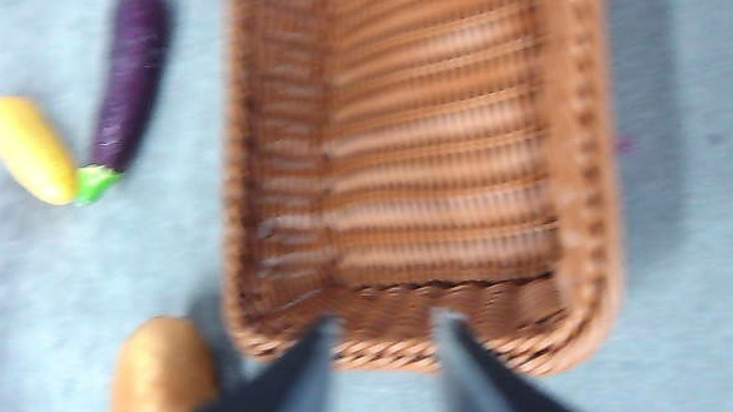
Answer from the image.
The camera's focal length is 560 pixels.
Could you work out how far sideways the hand has to go to line up with the brown wicker basket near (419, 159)? 14 mm right.
Could you work out how far sideways the hand has to go to line up with the yellow bumpy corn cob? 293 mm left.
gripper pushed 170 mm where it points... still short of the yellow bumpy corn cob? (Y/N) Y.
Is the brown wicker basket beyond where the jaws end up after a 400 mm advance along their pointing direction? (Y/N) N.
